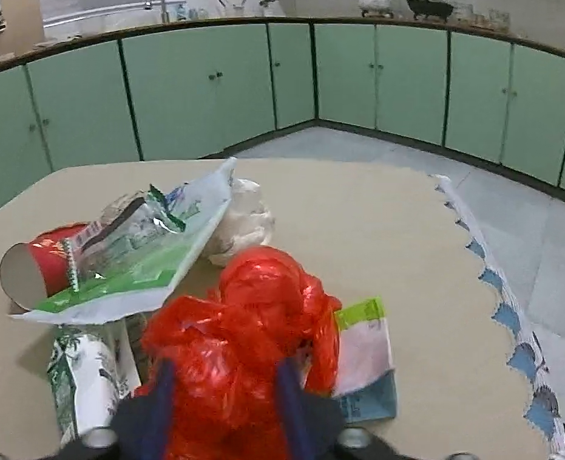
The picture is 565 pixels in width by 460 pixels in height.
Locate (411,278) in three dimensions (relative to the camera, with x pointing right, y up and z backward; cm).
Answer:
(8.7, -3.0, -23.8)

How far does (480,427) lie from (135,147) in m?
1.724

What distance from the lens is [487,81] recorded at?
1.648 metres

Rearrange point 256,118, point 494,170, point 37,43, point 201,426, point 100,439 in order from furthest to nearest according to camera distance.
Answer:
point 256,118
point 494,170
point 37,43
point 201,426
point 100,439

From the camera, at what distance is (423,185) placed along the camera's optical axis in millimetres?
365

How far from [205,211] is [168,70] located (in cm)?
162.7

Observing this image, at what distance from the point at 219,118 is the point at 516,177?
164.5 centimetres

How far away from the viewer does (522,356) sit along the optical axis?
17.1 centimetres

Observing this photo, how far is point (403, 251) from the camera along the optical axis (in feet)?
0.871

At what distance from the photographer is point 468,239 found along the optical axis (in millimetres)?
274

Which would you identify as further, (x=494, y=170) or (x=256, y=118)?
(x=256, y=118)

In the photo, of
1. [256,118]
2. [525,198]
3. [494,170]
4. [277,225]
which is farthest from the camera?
[256,118]

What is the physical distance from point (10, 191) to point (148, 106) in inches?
28.79

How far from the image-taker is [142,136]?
161.4cm

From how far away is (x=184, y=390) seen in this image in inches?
4.04

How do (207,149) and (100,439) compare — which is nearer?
(100,439)

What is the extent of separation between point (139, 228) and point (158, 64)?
1592 mm

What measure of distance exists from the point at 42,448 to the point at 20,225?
30.4 cm

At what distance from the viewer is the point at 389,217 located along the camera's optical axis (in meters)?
0.308

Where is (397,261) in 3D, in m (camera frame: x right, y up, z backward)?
(0.082, -0.021, -0.255)

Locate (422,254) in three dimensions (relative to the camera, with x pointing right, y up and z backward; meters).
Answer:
(0.104, -0.015, -0.261)

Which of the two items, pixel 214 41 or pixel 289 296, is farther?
pixel 214 41

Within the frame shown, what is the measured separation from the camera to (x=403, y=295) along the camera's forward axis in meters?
0.223
